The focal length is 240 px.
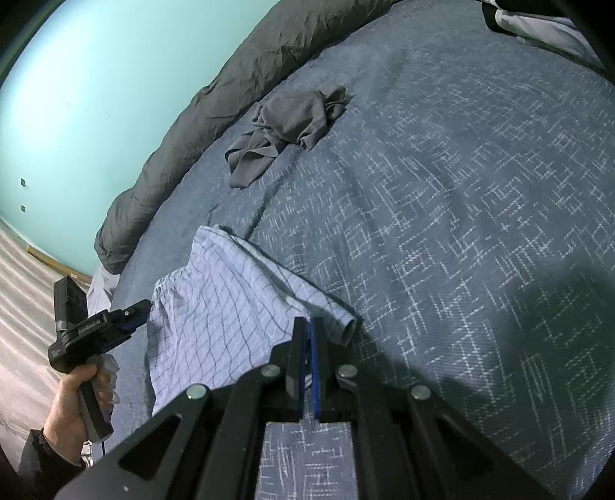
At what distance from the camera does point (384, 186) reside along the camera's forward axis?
0.523 feet

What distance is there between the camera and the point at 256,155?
30.7 centimetres

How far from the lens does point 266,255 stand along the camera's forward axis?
217 mm

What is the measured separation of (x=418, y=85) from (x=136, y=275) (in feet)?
3.00

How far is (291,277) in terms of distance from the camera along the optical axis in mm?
172

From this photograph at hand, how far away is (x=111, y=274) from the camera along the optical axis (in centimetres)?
107.4

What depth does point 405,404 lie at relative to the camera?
0.07 metres

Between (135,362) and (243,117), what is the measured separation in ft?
2.49

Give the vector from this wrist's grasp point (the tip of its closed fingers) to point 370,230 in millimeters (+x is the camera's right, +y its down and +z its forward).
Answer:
(40, -58, 22)

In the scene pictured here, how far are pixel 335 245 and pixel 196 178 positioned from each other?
2.128 feet

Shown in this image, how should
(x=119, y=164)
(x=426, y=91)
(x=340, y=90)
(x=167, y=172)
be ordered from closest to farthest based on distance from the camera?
(x=426, y=91), (x=340, y=90), (x=167, y=172), (x=119, y=164)

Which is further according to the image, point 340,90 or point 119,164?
point 119,164

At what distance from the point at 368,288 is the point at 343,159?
0.13m

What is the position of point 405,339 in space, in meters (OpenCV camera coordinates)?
(0.048, 0.037, 0.106)

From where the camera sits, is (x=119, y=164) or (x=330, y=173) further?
(x=119, y=164)

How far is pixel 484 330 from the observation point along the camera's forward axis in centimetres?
8.0

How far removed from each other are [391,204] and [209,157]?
2.320ft

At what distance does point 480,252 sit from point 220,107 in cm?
84.8

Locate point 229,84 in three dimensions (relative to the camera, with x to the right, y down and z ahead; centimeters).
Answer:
(-26.5, -60.9, 60.1)

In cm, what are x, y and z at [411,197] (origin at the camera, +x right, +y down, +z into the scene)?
(6.8, -4.4, 14.0)

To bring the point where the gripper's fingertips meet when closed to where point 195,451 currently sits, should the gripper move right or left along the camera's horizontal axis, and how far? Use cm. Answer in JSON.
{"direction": "left", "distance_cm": 3.2}

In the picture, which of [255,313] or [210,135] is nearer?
[255,313]

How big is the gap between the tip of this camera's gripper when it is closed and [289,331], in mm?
18

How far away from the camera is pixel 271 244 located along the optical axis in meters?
0.22

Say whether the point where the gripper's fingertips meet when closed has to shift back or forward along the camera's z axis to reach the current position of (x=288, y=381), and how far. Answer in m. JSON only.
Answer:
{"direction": "back", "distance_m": 0.052}

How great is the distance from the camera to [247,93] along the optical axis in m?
0.61

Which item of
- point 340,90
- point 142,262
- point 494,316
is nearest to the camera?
point 494,316
